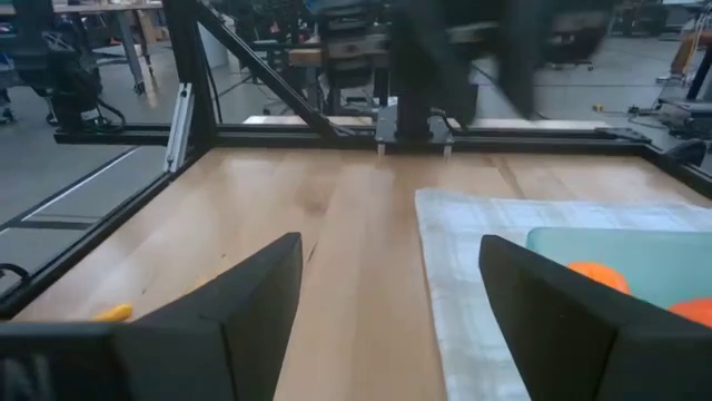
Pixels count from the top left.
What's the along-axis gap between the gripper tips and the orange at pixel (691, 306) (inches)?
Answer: The orange at pixel (691, 306): 4.3 inches.
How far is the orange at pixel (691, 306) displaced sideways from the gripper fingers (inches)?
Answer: My estimate is 8.7 inches to the right.
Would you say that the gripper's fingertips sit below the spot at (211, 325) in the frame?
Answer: No.
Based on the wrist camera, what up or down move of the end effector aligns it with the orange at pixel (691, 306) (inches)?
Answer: About 4.0 inches down.
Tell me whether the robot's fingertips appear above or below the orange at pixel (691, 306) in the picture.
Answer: The robot's fingertips appear above the orange at pixel (691, 306) in the picture.
